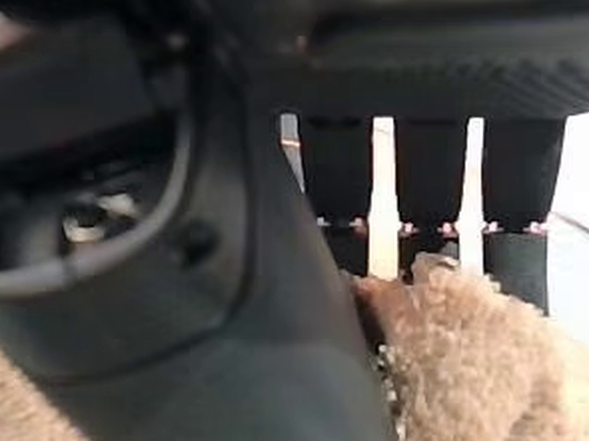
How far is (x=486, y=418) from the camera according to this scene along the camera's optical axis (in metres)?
0.09

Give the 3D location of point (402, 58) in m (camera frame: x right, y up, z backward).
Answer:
(0.011, 0.016, -0.062)

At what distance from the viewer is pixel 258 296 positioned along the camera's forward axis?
0.201 feet

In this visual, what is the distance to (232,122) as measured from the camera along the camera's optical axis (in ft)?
0.20

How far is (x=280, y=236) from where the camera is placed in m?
0.06

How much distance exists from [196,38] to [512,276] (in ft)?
0.25

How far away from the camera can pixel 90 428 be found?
67 mm

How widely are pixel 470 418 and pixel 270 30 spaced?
0.07m

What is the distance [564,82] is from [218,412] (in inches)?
2.12

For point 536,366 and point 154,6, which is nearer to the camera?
point 154,6

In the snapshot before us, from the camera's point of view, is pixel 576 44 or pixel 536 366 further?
pixel 536 366

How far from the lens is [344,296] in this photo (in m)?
0.08

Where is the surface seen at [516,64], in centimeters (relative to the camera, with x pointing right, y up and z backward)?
(2.4, 1.7, -6.4)

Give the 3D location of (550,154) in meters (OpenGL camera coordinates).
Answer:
(0.045, 0.012, -0.103)

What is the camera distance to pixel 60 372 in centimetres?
6.0

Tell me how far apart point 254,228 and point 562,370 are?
0.06 metres

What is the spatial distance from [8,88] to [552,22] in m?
0.05

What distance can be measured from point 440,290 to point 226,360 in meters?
0.05

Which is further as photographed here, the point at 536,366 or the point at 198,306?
the point at 536,366

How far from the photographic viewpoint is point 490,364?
3.59 inches

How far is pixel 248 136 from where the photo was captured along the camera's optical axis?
0.204ft
